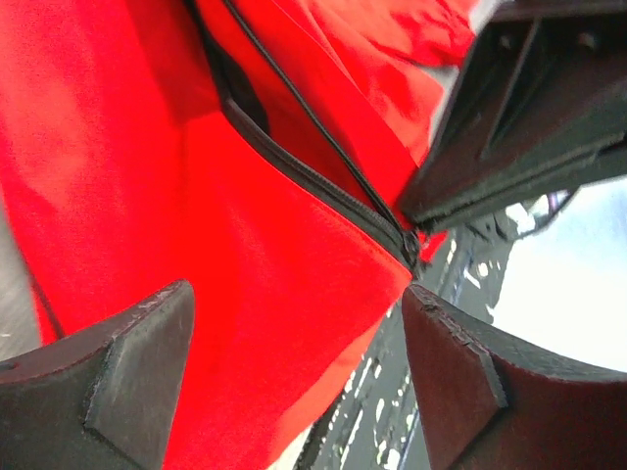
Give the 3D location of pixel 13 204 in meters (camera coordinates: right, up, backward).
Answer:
(-0.129, 0.013, -0.176)

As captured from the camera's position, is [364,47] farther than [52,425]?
Yes

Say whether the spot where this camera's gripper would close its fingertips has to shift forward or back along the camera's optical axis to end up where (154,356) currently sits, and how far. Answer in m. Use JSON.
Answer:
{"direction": "back", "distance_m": 0.043}

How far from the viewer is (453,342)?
0.315 feet

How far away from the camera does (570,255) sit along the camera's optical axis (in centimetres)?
44.7

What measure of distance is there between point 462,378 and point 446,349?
11 millimetres

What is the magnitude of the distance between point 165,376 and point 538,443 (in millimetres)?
90

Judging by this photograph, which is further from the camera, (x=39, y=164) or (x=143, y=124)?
(x=143, y=124)

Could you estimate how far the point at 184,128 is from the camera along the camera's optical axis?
0.227m

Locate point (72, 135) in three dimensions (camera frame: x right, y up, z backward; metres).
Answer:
(-0.112, 0.046, -0.193)

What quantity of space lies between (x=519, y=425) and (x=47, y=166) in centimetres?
20.0

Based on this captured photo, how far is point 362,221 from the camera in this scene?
16.1 cm

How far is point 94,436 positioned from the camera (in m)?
0.076

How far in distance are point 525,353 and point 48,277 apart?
0.192 meters

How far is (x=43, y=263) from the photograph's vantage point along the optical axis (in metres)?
0.185

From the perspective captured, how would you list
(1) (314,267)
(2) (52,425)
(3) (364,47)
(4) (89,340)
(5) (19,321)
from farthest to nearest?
(3) (364,47) → (5) (19,321) → (1) (314,267) → (4) (89,340) → (2) (52,425)

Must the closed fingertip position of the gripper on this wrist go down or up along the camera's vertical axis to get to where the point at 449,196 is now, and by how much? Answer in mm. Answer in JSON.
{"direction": "up", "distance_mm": 33}

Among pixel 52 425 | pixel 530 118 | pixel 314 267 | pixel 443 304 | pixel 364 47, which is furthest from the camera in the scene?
pixel 364 47

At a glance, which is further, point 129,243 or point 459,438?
point 129,243

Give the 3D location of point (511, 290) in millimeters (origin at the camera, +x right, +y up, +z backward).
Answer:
(179, -50, -386)

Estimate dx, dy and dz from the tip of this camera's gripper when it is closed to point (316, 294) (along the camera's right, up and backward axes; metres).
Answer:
(0.007, -0.005, -0.022)

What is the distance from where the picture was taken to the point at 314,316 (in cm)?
17.4

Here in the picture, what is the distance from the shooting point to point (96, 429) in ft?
0.250

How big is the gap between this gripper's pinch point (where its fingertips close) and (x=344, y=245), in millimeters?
26

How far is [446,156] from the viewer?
0.162 metres

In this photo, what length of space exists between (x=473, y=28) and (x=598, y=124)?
0.397 meters

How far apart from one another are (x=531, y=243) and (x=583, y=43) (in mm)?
323
